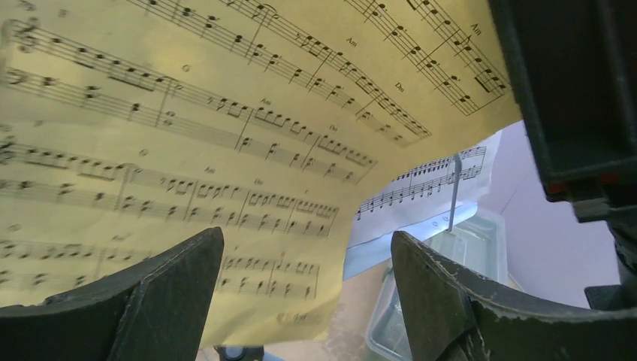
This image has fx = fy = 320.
Question: Find the depth of point (161, 113). Measure in cm. Just the number.
Answer: 13.7

Question: Find the depth of point (164, 77). Measure in cm. Just the number.
Answer: 13.0

Question: Find the depth of point (593, 152). Measure in cm. Just the number.
Answer: 10.0

Question: Find the depth of point (50, 72). Measure in cm. Just the number.
Answer: 11.4

Question: Find the depth of point (45, 51). Measure in cm. Just the number.
Answer: 11.0

Question: Find the depth of point (219, 164). Measure in cm. Just the number.
Answer: 15.8

Question: I want to know how far point (276, 198) is from the camera. Measure in cm. Just the number.
Answer: 18.1

Question: how far away is point (593, 152) from point (276, 198)
Measure in cm. Just the number.
Answer: 13.8

